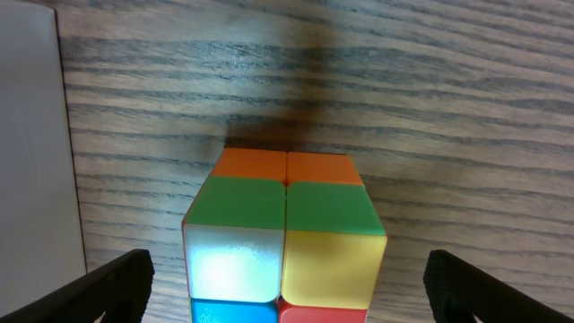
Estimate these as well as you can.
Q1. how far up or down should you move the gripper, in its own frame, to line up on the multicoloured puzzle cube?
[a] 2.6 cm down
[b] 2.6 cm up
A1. b

